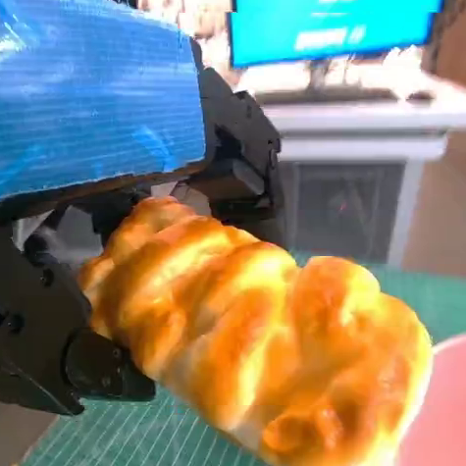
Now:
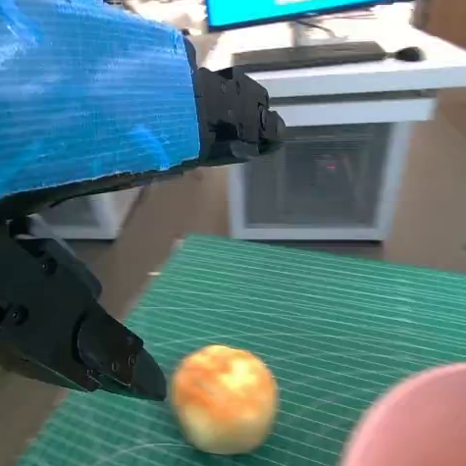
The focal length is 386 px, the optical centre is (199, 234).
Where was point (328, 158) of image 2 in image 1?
[340, 194]
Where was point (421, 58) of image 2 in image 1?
[433, 100]
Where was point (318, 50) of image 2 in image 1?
[333, 89]
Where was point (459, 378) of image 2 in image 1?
out of view
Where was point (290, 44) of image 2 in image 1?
[307, 84]
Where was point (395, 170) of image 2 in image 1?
[407, 208]
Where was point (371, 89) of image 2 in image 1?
[385, 127]
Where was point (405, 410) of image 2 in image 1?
[439, 374]
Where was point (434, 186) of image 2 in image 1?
[445, 230]
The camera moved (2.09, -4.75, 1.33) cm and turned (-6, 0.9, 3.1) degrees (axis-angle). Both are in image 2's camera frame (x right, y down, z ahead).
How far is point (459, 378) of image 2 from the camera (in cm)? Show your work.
In image 1: out of view, so can't triangulate
Estimated depth ≈ 20.8 cm
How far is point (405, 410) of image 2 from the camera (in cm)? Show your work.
In image 1: (439, 374)
Lens distortion: small
With the camera's turn undone = (439, 374) rotated by (6, -0.9, -3.1) degrees = (430, 316)
Disparity in y = 316 - 410 = -94 px
Pixels from centre = 316 - 234 = 82 px
Depth = (focal length · move down - pixels from centre · move ahead) / disparity = (386 · (-4.75) - 82 · 1.33) / (-94) = (-1833.5 - 109.06) / (-94) = -1942.56 / (-94) = 20.7 cm
